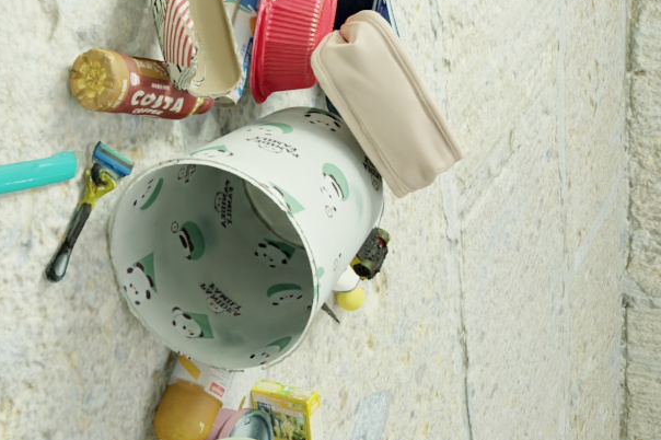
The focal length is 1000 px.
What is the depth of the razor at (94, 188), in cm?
95.6
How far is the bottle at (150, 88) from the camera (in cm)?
98.8
